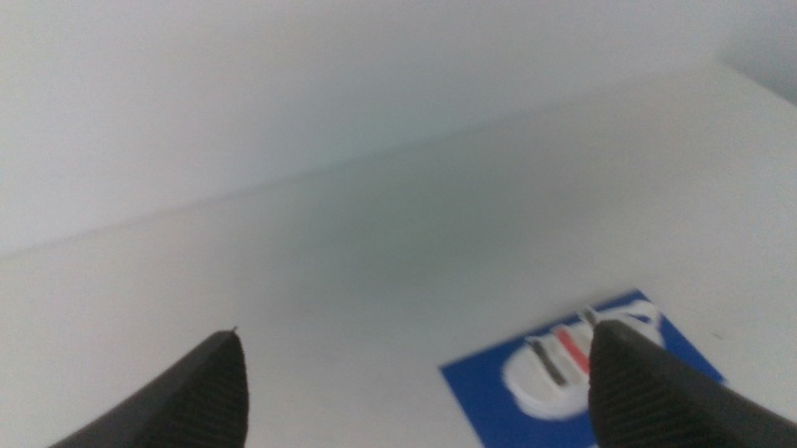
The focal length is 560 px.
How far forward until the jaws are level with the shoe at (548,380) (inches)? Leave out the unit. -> 9.7
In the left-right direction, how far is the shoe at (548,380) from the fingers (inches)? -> 4.2 right
